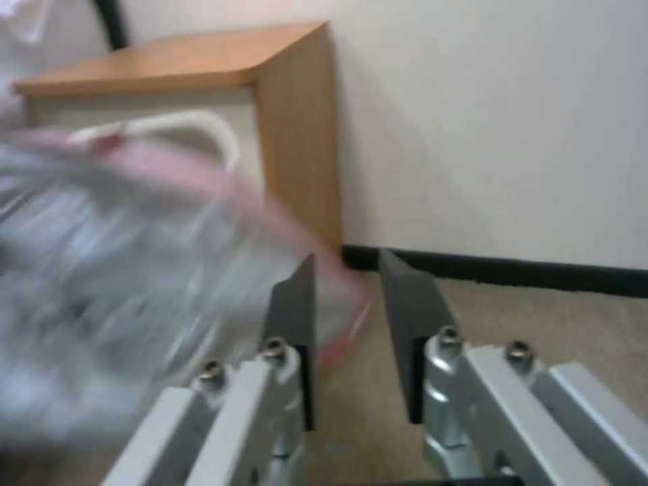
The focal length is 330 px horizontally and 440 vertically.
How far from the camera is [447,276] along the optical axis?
2.501ft

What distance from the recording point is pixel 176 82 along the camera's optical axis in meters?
0.37

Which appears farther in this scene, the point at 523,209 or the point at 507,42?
the point at 523,209

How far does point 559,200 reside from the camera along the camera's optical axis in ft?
2.09

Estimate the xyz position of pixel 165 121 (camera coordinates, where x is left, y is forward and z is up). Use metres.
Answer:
(0.199, 0.407, 0.113)

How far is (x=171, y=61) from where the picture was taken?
0.44 meters

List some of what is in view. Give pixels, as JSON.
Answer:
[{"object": "table", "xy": [169, 61]}]

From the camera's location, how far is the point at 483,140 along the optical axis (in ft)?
2.06

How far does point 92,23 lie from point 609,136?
976 millimetres

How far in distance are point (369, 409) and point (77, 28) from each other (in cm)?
75.2

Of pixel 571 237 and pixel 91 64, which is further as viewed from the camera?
pixel 571 237

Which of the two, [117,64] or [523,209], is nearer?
[117,64]

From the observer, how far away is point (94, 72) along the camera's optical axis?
0.44 metres

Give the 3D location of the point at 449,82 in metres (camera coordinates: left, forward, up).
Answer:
(-0.227, 0.601, 0.220)

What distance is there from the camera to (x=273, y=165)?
41.1cm

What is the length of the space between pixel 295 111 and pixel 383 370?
392 millimetres

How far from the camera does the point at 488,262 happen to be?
2.375ft

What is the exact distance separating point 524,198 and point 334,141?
389 millimetres
